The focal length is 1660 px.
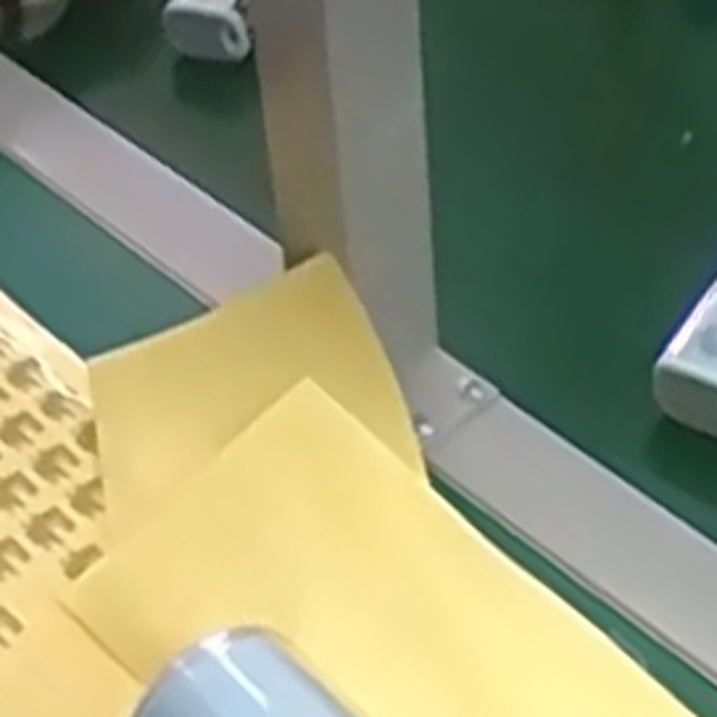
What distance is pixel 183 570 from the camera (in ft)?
1.774

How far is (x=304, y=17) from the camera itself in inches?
19.40

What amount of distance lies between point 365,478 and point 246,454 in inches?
1.61

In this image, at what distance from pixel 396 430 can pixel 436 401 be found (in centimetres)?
3.5

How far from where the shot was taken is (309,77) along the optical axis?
51.1cm

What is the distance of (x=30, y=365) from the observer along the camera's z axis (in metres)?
0.632

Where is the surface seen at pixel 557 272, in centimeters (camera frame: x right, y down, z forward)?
(13.2, -5.7, 110.0)

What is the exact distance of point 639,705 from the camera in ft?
1.606

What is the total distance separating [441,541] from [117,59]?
0.447 meters

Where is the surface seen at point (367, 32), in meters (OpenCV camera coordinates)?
(0.002, -0.098, 0.495)

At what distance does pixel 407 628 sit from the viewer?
52.2 centimetres

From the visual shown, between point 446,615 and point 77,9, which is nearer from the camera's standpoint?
point 446,615

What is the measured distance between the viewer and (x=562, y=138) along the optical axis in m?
1.070

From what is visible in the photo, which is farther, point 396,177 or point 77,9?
point 77,9

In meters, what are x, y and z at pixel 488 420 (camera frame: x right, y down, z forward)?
(0.046, 0.022, 0.587)

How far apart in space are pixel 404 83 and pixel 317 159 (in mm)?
38

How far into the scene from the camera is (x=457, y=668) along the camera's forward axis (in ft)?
1.677

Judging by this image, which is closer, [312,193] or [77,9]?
[312,193]

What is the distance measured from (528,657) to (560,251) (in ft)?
2.017

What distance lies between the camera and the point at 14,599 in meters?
0.545

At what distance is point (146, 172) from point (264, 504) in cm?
39.6
